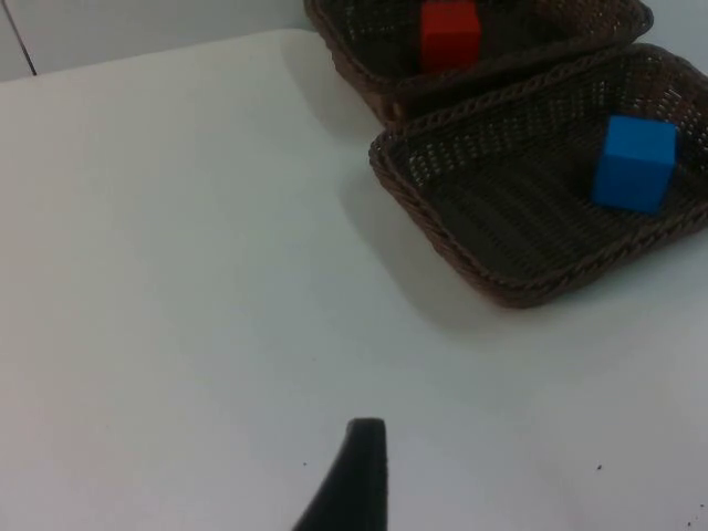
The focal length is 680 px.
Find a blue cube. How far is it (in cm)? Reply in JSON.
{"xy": [637, 160], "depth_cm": 50.0}
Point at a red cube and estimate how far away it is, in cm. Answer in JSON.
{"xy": [450, 30], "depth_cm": 61.2}
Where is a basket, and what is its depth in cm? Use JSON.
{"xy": [492, 172], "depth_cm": 57.1}
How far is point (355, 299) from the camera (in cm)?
50.4
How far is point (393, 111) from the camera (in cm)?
59.4
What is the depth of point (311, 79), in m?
0.690
